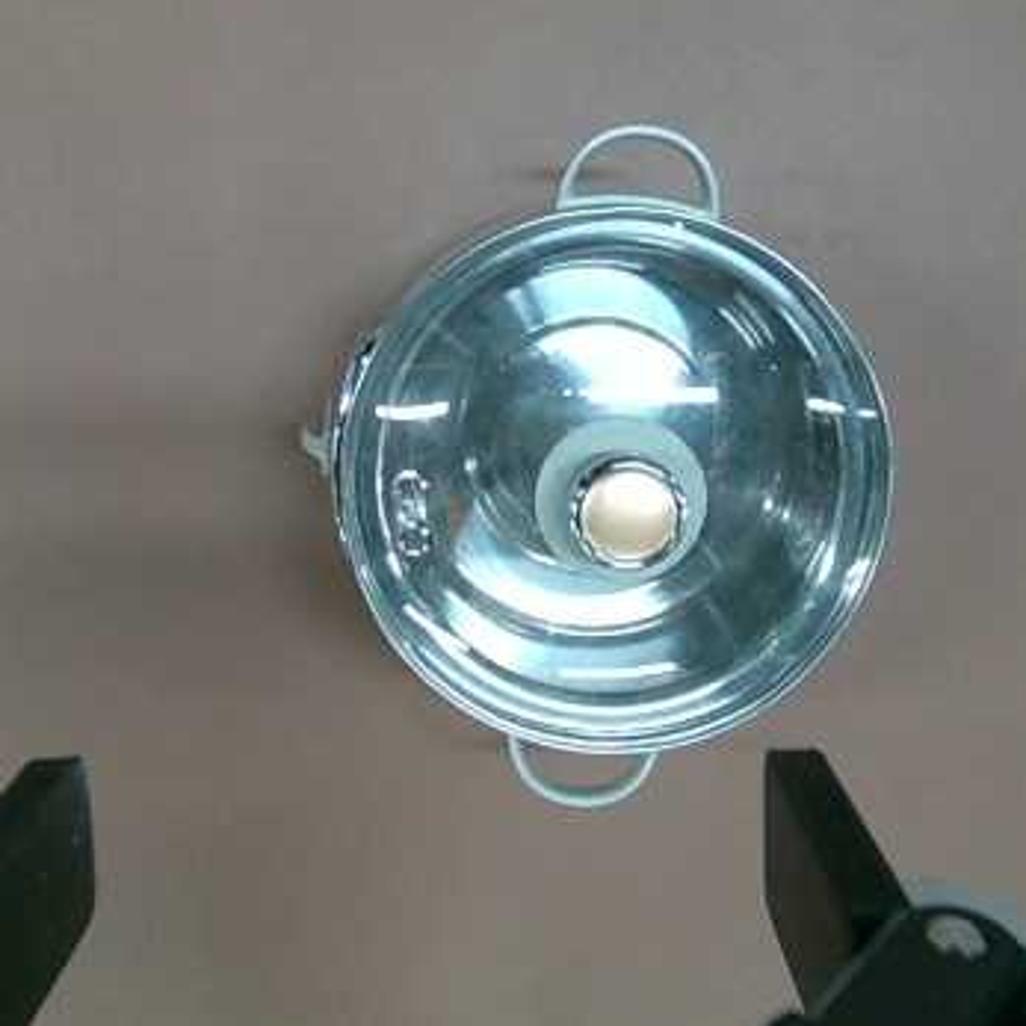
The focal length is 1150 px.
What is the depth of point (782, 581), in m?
0.532
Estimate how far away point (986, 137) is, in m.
0.617
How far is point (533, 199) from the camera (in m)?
0.618
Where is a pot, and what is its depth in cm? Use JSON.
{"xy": [604, 442], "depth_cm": 46.5}
